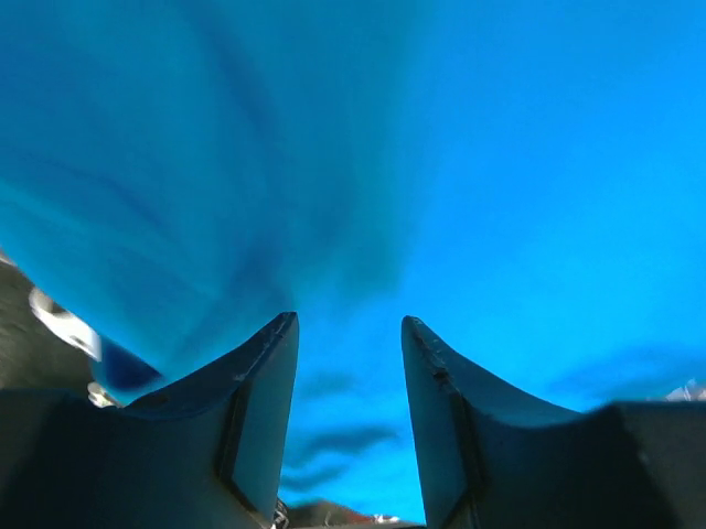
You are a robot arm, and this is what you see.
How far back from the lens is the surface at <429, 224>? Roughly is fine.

141 mm.

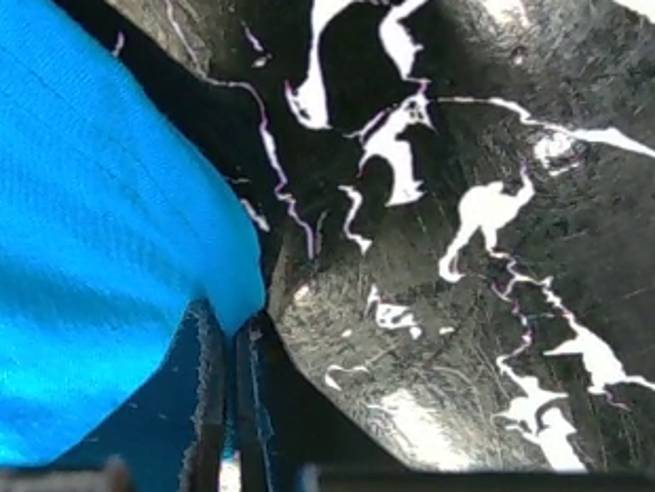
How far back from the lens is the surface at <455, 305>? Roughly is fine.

149 mm.

